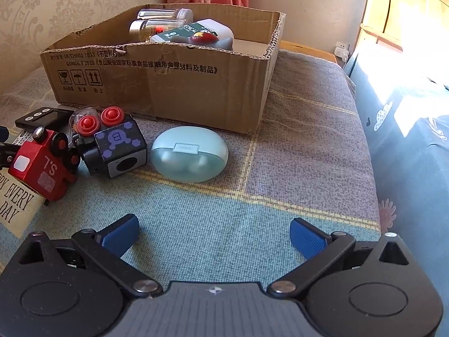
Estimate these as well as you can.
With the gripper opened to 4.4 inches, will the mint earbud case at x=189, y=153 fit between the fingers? Yes.
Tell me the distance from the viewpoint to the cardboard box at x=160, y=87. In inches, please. 7.5
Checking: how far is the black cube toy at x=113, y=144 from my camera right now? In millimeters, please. 158
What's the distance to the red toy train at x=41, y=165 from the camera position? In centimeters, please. 13.0
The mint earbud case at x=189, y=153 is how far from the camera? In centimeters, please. 16.5
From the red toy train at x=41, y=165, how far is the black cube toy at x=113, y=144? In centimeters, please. 5.7
